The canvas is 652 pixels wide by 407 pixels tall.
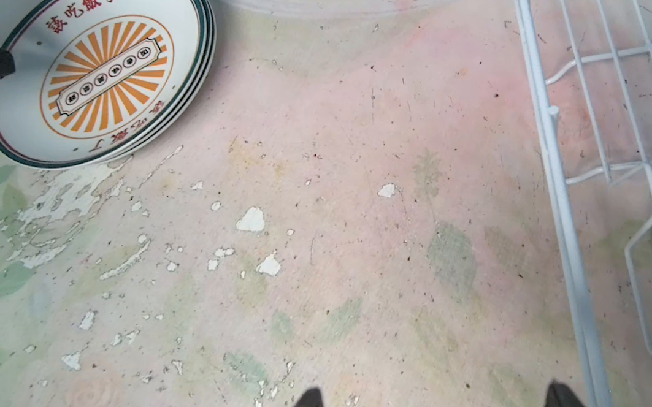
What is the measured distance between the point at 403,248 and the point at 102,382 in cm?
21.6

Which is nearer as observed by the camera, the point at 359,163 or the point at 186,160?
the point at 359,163

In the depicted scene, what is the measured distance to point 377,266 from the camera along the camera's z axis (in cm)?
28.5

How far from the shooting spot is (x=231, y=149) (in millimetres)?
350

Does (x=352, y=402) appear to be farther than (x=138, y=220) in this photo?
No

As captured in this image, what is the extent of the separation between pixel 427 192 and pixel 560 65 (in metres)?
0.14

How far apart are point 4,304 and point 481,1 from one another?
42.0 centimetres

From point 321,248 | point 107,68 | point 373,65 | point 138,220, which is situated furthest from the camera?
point 107,68

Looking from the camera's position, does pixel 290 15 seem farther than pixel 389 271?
Yes

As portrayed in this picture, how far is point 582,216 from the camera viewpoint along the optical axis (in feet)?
0.80

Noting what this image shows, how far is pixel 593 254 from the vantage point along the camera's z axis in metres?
0.24

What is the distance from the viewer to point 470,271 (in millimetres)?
262

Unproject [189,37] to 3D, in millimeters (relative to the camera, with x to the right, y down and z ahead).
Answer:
(-104, -128, 366)

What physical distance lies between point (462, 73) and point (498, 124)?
1.99 inches

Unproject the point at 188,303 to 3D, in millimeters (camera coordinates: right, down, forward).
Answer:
(-88, 64, 324)

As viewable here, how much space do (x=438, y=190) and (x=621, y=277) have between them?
0.13 m

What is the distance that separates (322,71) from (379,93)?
5.3cm

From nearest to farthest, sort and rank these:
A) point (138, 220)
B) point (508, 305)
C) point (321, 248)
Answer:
1. point (508, 305)
2. point (321, 248)
3. point (138, 220)

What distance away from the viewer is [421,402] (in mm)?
252

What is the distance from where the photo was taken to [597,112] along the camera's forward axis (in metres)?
0.26

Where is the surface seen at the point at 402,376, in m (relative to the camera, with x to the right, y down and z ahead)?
(0.050, 0.100, 0.260)

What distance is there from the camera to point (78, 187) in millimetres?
385

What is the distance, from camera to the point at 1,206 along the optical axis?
1.323 feet
